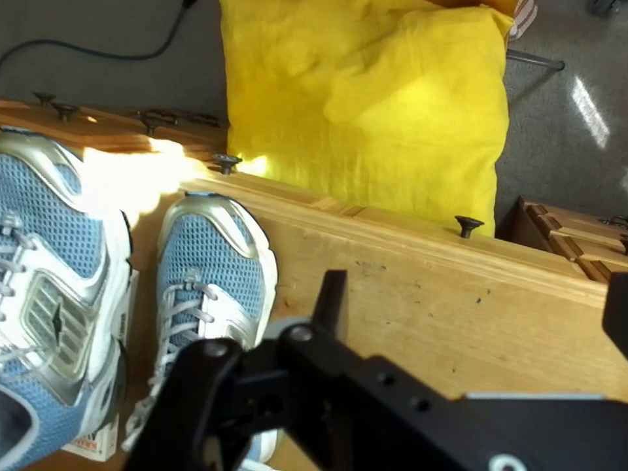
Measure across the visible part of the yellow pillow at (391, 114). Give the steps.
Actual span: about 38.6 cm
Edges: (228, 109), (508, 118)
Span in pixels = sqrt((508 - 228)^2 + (118 - 109)^2) = 280 px
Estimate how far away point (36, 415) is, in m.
0.350
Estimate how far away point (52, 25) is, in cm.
122.8
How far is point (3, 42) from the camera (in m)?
1.264
